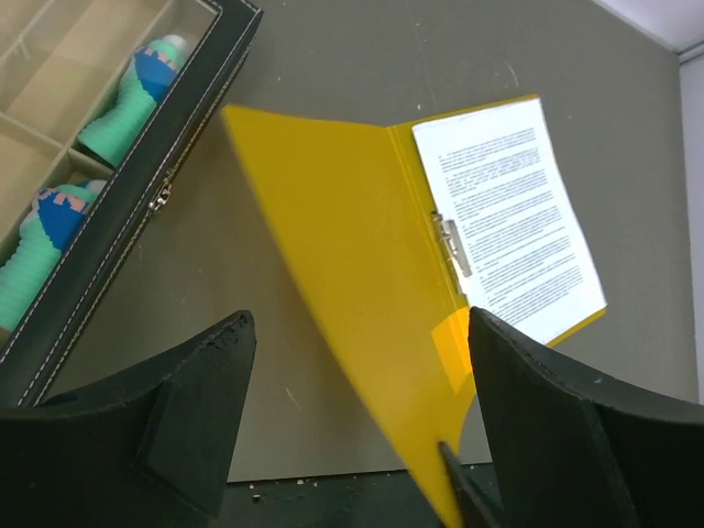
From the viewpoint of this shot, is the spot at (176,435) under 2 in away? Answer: No
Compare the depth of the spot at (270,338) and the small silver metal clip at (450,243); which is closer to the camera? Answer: spot at (270,338)
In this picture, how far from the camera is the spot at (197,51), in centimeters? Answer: 31.0
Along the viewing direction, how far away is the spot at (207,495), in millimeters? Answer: 104
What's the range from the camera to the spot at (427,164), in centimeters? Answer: 49.2
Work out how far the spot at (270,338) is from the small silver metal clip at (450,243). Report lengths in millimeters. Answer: 232
